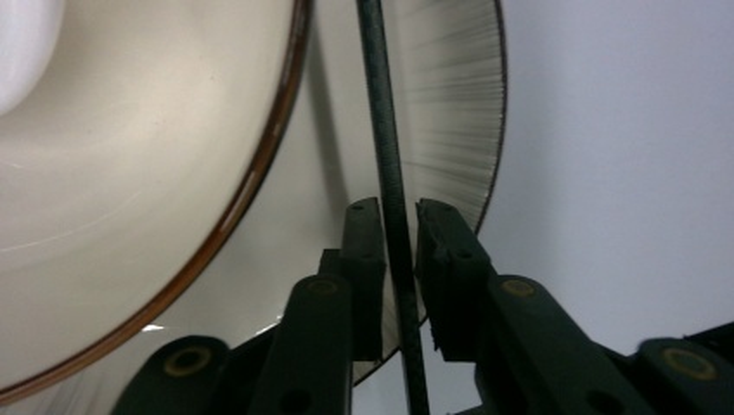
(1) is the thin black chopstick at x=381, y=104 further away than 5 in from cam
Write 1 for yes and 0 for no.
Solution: 0
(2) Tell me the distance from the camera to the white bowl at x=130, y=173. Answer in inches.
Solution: 3.7
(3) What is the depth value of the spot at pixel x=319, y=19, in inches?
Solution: 3.8
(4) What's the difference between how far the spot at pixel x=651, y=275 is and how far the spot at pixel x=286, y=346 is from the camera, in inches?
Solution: 4.3
